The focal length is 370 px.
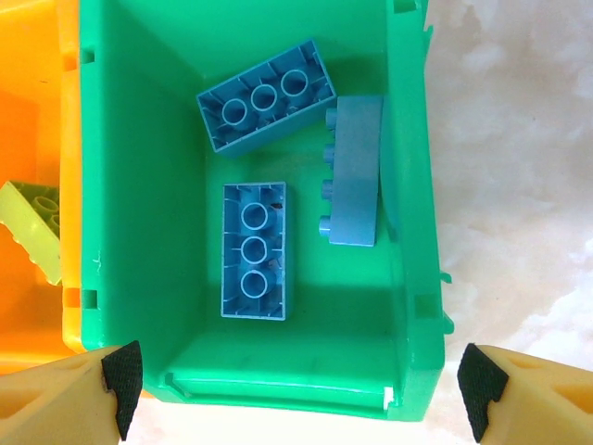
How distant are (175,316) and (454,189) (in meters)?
0.145

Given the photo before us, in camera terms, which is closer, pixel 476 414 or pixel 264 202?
pixel 476 414

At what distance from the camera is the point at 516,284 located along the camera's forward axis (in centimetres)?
16.7

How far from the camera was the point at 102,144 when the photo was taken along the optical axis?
0.130 metres

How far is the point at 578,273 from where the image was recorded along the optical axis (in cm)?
16.1

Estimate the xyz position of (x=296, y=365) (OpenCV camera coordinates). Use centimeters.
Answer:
(0.0, 5.9, 15.3)

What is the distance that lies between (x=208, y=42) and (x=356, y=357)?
157 mm

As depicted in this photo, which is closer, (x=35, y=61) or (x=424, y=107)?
(x=424, y=107)

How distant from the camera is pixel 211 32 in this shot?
160 millimetres

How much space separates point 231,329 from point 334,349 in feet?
0.194

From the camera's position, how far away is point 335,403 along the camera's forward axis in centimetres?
15.2

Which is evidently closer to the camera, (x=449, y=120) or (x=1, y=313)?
(x=449, y=120)

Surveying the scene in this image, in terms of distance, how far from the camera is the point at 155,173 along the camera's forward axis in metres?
0.158

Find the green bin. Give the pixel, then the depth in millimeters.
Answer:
[129, 186], 142 millimeters

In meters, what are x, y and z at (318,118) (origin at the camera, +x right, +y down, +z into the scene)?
(0.011, -0.053, 0.178)

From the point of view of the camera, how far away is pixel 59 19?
138 millimetres

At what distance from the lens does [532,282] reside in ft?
0.543

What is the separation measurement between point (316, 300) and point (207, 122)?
10.4 centimetres
